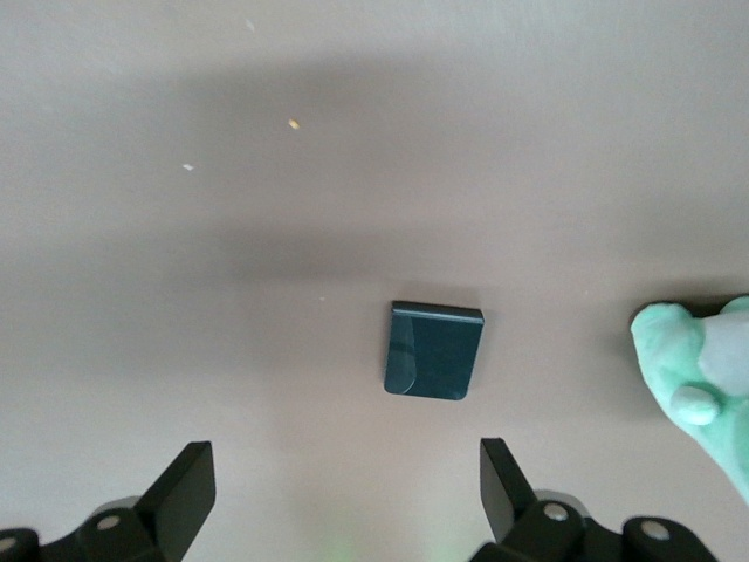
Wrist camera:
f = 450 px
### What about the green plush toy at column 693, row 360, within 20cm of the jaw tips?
No.

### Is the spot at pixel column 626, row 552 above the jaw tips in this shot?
No.

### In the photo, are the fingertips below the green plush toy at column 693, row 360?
Yes.

